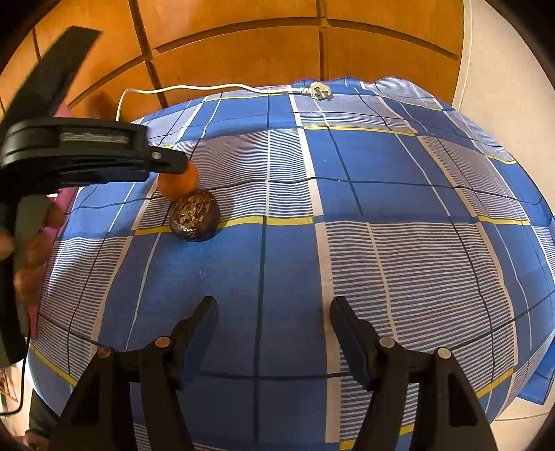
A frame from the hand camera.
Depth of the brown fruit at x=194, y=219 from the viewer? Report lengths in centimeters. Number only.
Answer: 14.8
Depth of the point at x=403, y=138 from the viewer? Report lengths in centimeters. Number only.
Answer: 22.4
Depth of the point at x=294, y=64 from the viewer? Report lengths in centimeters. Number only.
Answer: 33.9
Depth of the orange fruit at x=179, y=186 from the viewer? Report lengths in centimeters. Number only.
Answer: 17.2
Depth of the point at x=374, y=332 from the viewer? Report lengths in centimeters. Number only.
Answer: 7.8
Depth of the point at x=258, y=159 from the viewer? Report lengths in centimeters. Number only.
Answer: 21.2
